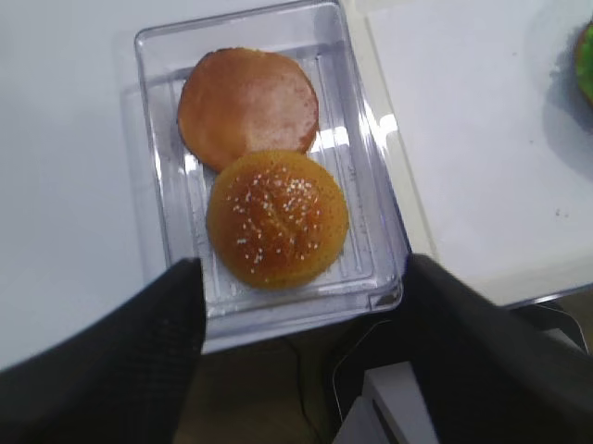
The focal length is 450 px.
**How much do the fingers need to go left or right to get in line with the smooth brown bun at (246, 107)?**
3.3 cm left.

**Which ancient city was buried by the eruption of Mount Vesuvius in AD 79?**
The Roman city of Pompeii was buried by the eruption.

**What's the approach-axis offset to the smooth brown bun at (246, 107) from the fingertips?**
About 20.5 cm.

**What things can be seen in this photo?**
There is a clear plastic tray with two round bun-like pieces, a white board, part of a green item, and dark gripper fingers.

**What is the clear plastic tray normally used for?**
Holding or storing things

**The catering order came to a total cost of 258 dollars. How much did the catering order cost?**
258 dollars

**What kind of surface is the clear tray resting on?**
A white tabletop

